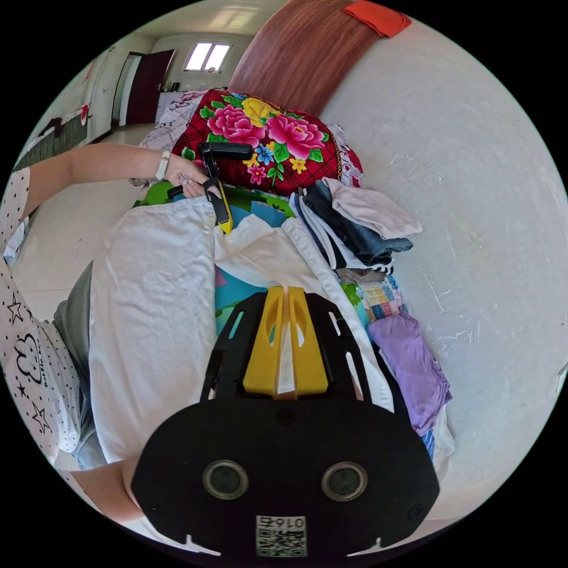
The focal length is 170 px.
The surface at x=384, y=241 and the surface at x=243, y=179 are 490 millimetres apart.
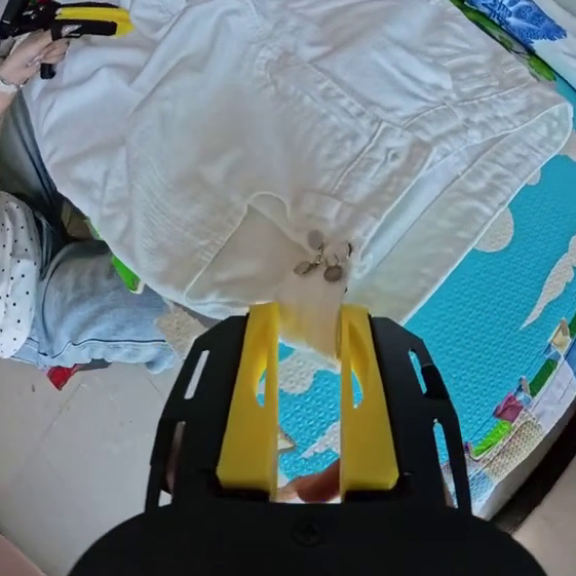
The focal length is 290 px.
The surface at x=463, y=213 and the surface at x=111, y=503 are 1617 millimetres apart.
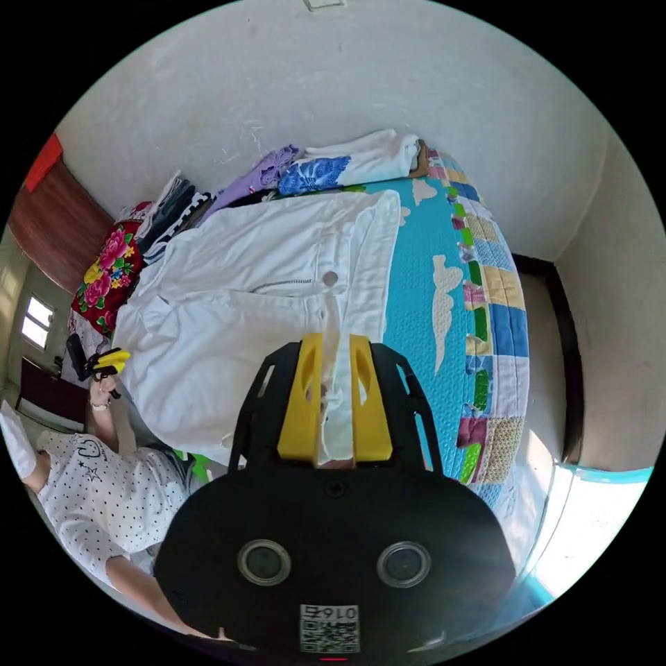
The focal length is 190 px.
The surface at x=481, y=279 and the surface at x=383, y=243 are 169 millimetres apart.
